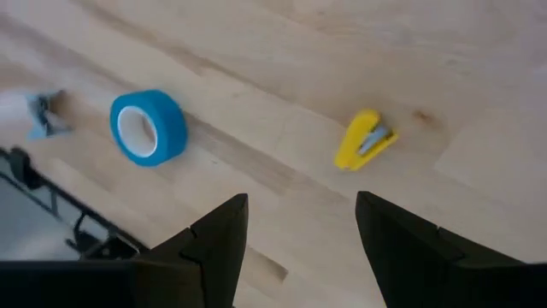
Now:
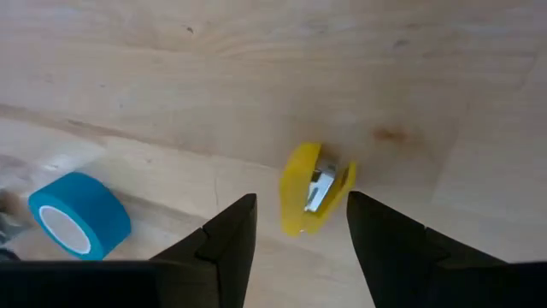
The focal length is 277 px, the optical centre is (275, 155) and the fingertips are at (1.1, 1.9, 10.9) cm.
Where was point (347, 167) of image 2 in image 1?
[389, 131]
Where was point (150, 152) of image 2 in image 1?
[240, 89]
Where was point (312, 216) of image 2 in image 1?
[358, 156]
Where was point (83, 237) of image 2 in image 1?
[153, 141]
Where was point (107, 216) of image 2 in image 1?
[175, 132]
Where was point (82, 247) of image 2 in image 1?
[144, 150]
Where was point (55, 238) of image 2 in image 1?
[119, 137]
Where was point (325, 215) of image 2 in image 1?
[366, 158]
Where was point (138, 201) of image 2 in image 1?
[205, 126]
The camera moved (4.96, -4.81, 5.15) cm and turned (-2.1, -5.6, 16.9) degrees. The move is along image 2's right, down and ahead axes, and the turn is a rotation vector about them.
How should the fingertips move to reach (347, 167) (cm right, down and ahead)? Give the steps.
Same point in image 1: (389, 131)
Lens distortion: small
Without the rotation = (389, 131) rotated by (2.1, 5.6, -16.9) degrees = (408, 82)
Shift in y = 82 - 167 = -85 px
Pixels from centre = 82 - 155 = -73 px
Depth = (focal length * move down - pixels from centre * move ahead) / shift = (277 * (-4.81) - (-73) * 5.15) / (-85) = (-1332.37 - (-375.95)) / (-85) = -956.42 / (-85) = 11.3 cm
Right of the camera = (x - centre x) * depth / focal length = (347 - 275) * 11.3 / 277 = 2.9 cm
Down from the camera = (y - centre y) * depth / focal length = (167 - 155) * 11.3 / 277 = 0.5 cm
From the fingertips = (right, down, depth) - fingertips = (2.9, 0.5, 11.3) - (1.1, 1.9, 10.9) = (1.8, -1.4, 0.4) cm
Between the fingers? maybe
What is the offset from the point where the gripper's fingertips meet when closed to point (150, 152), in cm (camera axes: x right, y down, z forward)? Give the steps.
Same point in image 1: (240, 89)
Lens distortion: small
Without the rotation = (240, 89) rotated by (2.1, 5.6, -16.9) degrees = (248, 88)
Shift in x = 248 - 150 = 98 px
Pixels from centre = 248 - 275 = -27 px
Depth = (focal length * move right - pixels from centre * move ahead) / shift = (277 * 4.96 - (-27) * 5.15) / 98 = (1373.92 - (-139.05)) / 98 = 1512.97 / 98 = 15.4 cm
Right of the camera = (x - centre x) * depth / focal length = (150 - 275) * 15.4 / 277 = -6.9 cm
Down from the camera = (y - centre y) * depth / focal length = (152 - 155) * 15.4 / 277 = -0.2 cm
From the fingertips = (right, down, depth) - fingertips = (-6.9, -0.2, 15.4) - (1.1, 1.9, 10.9) = (-8.0, -2.1, 4.5) cm
Between the fingers? no
